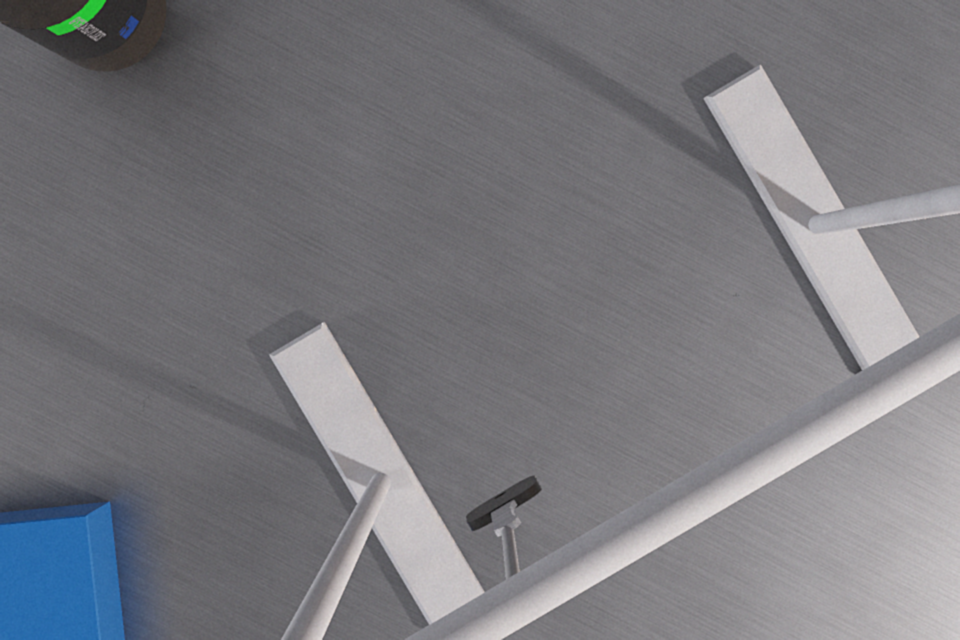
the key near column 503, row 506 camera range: 39.3 centimeters
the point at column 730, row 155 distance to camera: 70.0 centimeters
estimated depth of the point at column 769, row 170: 68.8 centimeters
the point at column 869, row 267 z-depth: 68.9 centimeters
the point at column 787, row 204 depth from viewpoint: 68.9 centimeters
